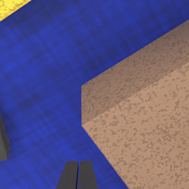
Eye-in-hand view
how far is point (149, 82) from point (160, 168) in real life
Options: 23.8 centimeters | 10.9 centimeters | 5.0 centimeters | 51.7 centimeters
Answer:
5.0 centimeters
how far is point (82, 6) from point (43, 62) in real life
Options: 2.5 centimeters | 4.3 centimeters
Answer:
4.3 centimeters
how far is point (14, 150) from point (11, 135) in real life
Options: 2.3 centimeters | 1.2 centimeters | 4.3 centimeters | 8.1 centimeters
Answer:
1.2 centimeters
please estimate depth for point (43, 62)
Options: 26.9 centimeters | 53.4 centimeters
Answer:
26.9 centimeters
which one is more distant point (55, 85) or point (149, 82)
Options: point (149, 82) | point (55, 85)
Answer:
point (55, 85)
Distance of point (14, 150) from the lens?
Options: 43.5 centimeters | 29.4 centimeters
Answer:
29.4 centimeters
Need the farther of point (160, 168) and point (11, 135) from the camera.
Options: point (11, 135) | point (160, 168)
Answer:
point (11, 135)
